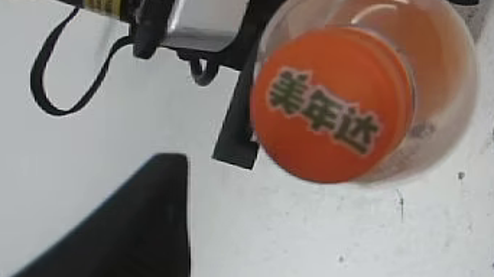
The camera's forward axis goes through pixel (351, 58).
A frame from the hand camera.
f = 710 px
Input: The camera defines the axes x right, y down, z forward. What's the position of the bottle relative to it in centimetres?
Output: (0.3, 0.5, 13.6)
